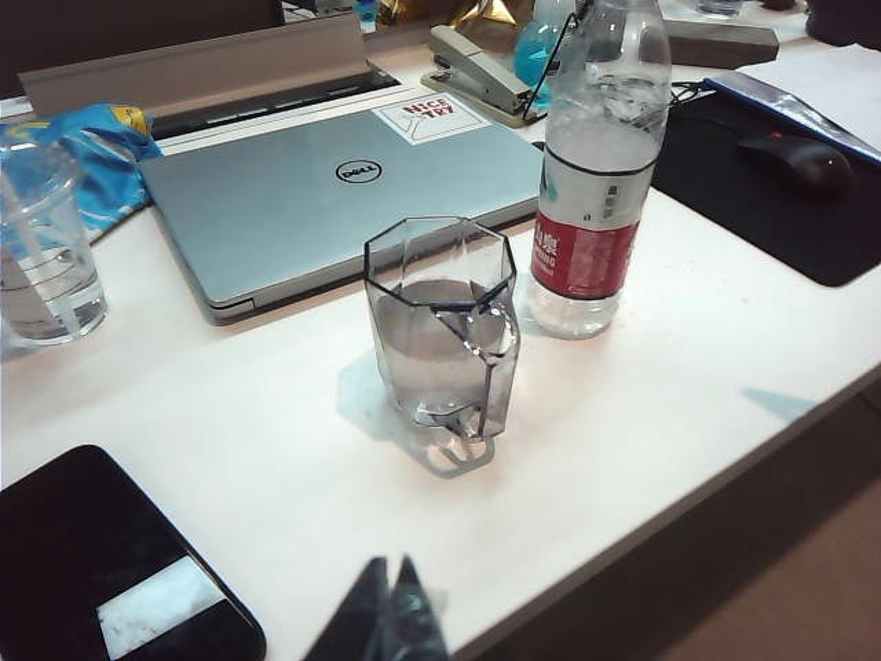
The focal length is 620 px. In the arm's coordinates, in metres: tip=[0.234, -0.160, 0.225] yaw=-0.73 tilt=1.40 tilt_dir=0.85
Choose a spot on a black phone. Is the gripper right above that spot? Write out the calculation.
Black phone: pixel (102, 581)
Where the gripper would land: below the image
Gap right in the image ≈ -0.156 m
Gap up in the image ≈ 0.101 m
Image right, in the arm's axes = (cos(yaw), sin(yaw)) = (cos(-0.73), sin(-0.73)) = (0.745, -0.667)
Image up, in the arm's axes = (-sin(yaw), cos(yaw)) = (0.667, 0.745)
Move = gap right × image right + gap up × image up = -0.156 × (0.745, -0.667) + 0.101 × (0.667, 0.745) = (-0.049, 0.179) m
Goal = tip + move = (0.234, -0.160) + (-0.049, 0.179) = (0.185, 0.019) m
Distance to move = √((-0.049)² + 0.179²) = 0.186 m
Lined up (within 0.02 m)? 0.186 ≥ 0.02, so no
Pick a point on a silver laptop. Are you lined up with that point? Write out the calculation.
Silver laptop: pixel (270, 214)
Where the gripper would land: below the image
Gap right in the image ≈ -0.143 m
Gap up in the image ≈ 0.390 m
Image right, in the arm's axes = (cos(yaw), sin(yaw)) = (cos(-0.73), sin(-0.73)) = (0.745, -0.667)
Image up, in the arm's axes = (-sin(yaw), cos(yaw)) = (0.667, 0.745)
Move = gap right × image right + gap up × image up = -0.143 × (0.745, -0.667) + 0.390 × (0.667, 0.745) = (0.154, 0.386) m
Goal = tip + move = (0.234, -0.160) + (0.154, 0.386) = (0.388, 0.226) m
Distance to move = √(0.154² + 0.386²) = 0.416 m
Lined up (within 0.02 m)? 0.416 ≥ 0.02, so no
